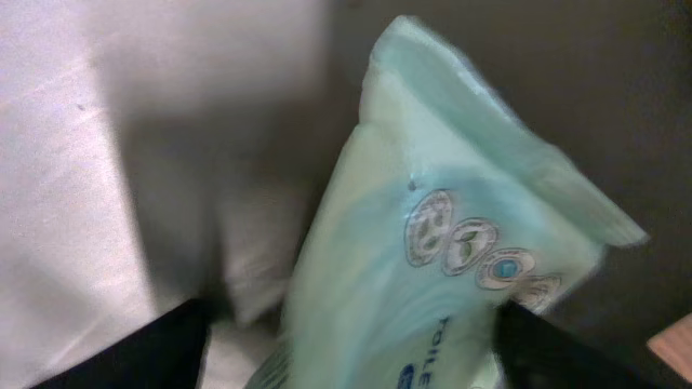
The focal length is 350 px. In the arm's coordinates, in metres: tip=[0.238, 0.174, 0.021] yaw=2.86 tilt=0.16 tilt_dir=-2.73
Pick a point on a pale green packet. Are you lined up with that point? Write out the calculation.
Pale green packet: at (465, 223)
Where the gripper would land: (345, 319)
Gap right in the image ≈ 0.026 m
Gap up in the image ≈ 0.033 m
Image right, in the arm's axes = (cos(yaw), sin(yaw)) = (cos(2.86), sin(2.86)) = (-0.961, 0.278)
Image up, in the arm's axes = (-sin(yaw), cos(yaw)) = (-0.278, -0.961)
Move = gap right × image right + gap up × image up = 0.026 × (-0.961, 0.278) + 0.033 × (-0.278, -0.961) = (-0.034, -0.024) m
Goal = tip + move = (0.238, 0.174) + (-0.034, -0.024) = (0.204, 0.150) m
Length of the move = √((-0.034)² + (-0.024)²) = 0.042 m
Lined up (within 0.02 m)? 0.042 ≥ 0.02, so no
